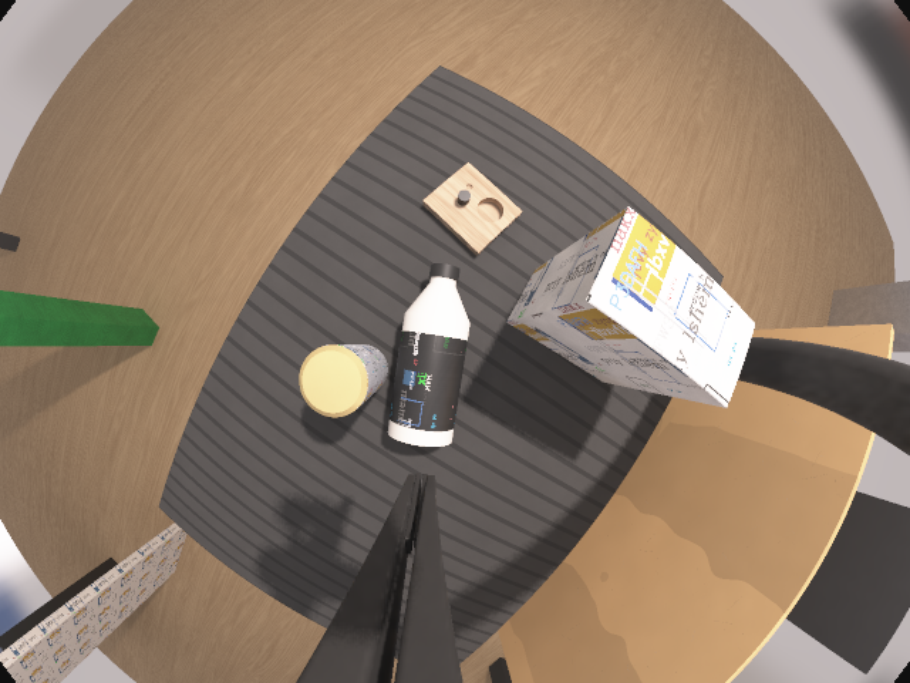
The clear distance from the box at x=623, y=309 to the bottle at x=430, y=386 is 1.8 inches.
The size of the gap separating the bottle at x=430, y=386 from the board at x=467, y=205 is 1.4 inches.
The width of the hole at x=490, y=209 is 1.2 inches.
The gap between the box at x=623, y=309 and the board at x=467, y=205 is 2.3 inches.
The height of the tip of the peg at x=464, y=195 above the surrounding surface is 0.5 inches.
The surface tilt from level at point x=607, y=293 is 0°.
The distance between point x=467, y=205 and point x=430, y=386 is 8.0 inches.
